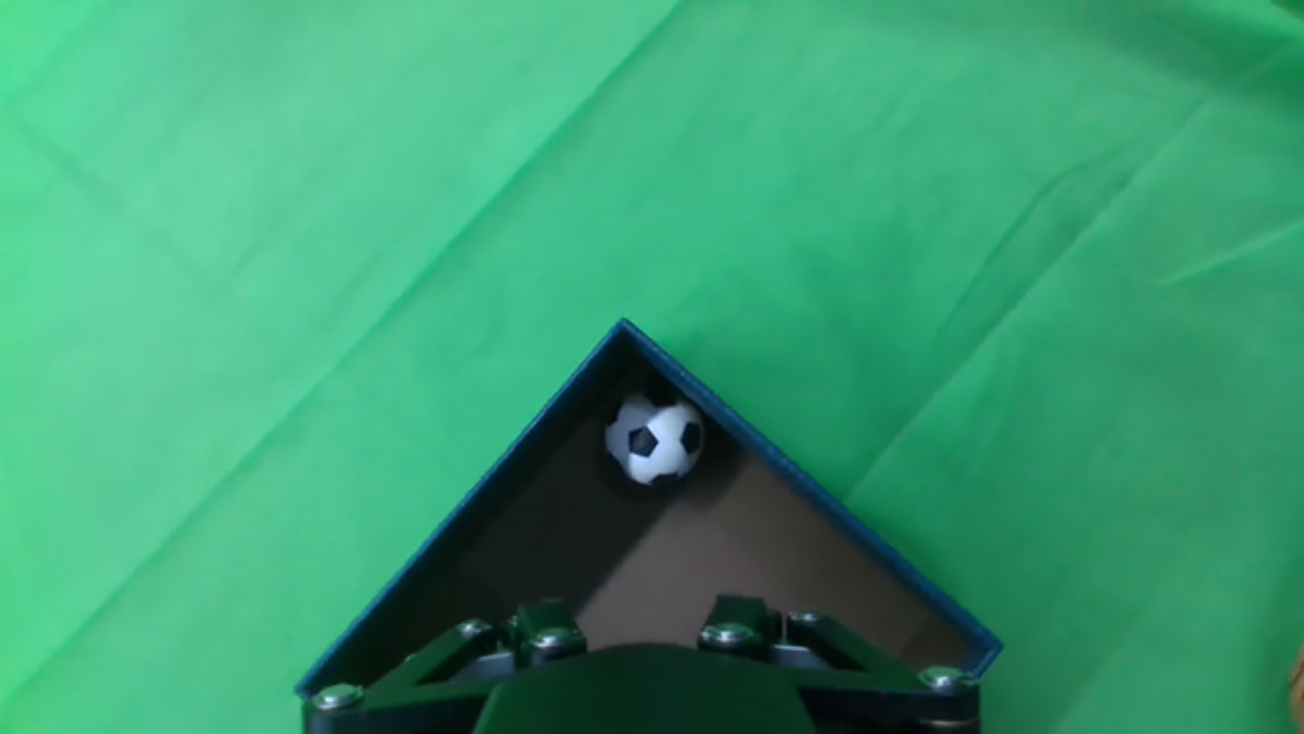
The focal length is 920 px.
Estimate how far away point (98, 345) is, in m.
0.364
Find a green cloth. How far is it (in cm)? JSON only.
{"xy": [934, 206], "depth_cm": 35.7}
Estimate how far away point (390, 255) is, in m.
0.364
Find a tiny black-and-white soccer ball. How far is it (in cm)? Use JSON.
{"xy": [655, 429], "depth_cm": 30.9}
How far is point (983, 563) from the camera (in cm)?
33.8
